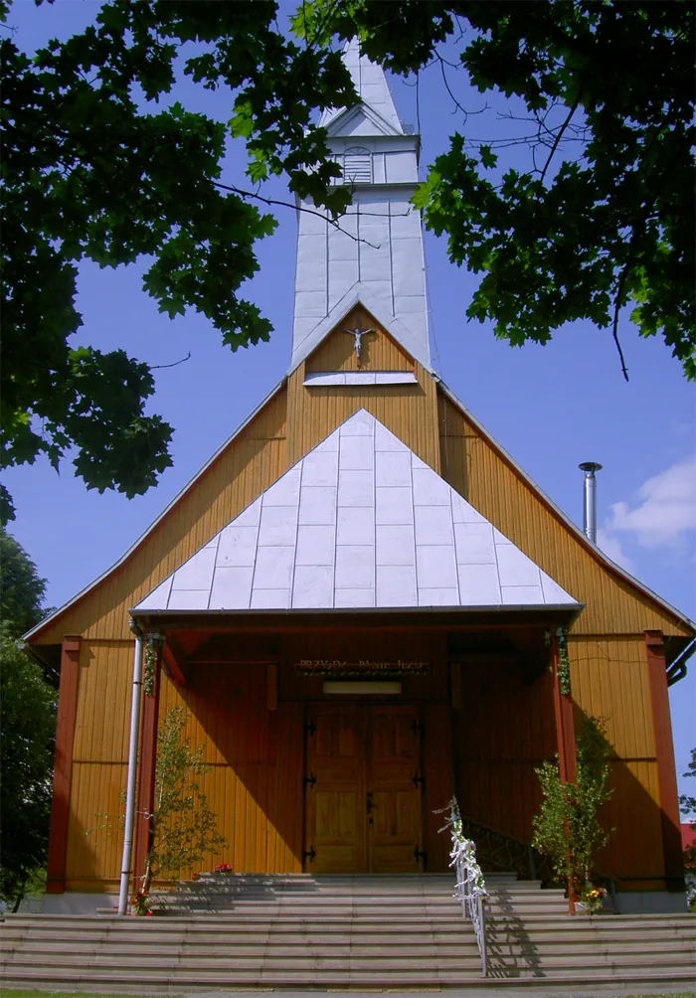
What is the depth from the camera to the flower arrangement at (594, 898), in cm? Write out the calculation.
Edges: (592, 885), (592, 914)
Real size across the line of sight ≈ 31.4 cm
Size in pixels = 914 - 885 = 29 px
Focal length ≈ 1010 px
Distance = focal length * real size / size in pixels = 1010 * 31.4 / 29 = 1093.6 cm
